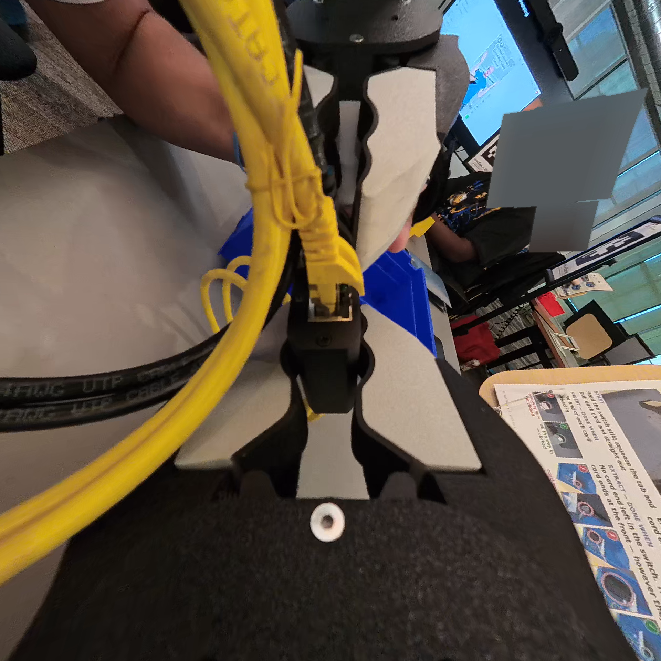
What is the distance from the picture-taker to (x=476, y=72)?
282.6 centimetres

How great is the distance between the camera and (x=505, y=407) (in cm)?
35.0

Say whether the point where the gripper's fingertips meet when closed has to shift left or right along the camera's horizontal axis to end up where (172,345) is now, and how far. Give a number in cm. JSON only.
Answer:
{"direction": "left", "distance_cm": 14.6}

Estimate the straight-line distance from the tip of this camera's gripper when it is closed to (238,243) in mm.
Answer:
194

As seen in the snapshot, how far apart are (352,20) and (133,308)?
25.5 cm

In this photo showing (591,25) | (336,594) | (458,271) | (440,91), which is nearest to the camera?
(336,594)

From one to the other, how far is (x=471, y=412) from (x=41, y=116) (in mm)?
1635

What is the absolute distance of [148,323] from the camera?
252 millimetres

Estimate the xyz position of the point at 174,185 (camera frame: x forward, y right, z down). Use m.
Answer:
(0.349, -0.196, -0.182)

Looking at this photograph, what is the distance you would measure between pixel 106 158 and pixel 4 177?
0.097 m

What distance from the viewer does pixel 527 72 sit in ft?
9.097

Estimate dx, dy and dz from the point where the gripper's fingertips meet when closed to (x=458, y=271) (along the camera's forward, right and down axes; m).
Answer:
(1.191, 0.617, -0.275)

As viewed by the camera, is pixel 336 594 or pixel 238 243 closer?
pixel 336 594

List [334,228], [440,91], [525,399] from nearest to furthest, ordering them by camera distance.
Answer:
[334,228], [440,91], [525,399]

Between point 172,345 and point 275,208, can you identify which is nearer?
point 275,208

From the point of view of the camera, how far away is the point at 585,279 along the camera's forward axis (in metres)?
2.934

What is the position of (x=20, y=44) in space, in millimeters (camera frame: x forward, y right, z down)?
(283, -316, -292)

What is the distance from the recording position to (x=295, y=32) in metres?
0.119

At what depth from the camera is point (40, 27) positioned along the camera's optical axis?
1.174 m

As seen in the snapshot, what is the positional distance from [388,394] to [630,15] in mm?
5509

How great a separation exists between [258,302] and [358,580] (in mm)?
52

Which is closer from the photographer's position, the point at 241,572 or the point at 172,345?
the point at 241,572

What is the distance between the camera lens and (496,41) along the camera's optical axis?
265.8 cm

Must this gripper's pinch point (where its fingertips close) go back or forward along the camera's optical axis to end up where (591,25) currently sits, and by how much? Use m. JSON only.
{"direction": "forward", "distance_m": 3.172}

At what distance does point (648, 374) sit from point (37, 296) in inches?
24.27

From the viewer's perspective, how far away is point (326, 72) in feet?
0.405

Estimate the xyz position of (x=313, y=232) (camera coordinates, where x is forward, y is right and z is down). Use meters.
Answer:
(0.062, -0.004, -0.022)
